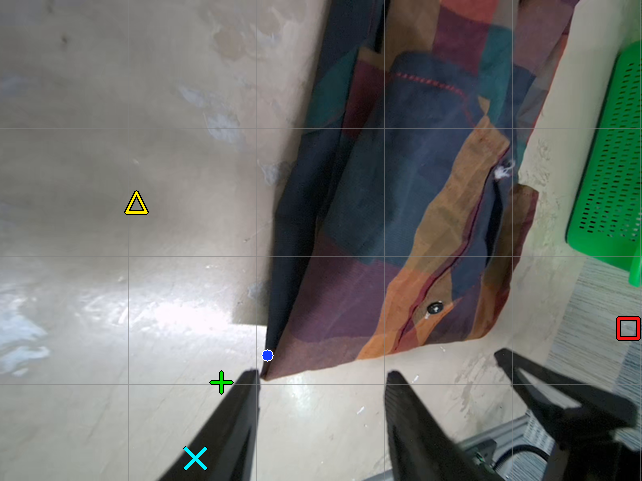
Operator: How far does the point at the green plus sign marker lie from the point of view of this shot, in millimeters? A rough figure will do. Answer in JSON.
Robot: {"result_mm": 172}
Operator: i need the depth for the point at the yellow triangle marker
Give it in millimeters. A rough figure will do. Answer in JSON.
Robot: {"result_mm": 125}
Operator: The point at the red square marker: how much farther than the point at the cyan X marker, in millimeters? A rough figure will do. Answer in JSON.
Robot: {"result_mm": 502}
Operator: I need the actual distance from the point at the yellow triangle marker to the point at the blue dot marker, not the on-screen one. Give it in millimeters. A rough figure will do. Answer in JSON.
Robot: {"result_mm": 101}
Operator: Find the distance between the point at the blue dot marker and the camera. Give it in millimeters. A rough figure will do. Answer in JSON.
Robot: {"result_mm": 158}
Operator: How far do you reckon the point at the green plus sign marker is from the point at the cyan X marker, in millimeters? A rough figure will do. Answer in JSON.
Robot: {"result_mm": 127}
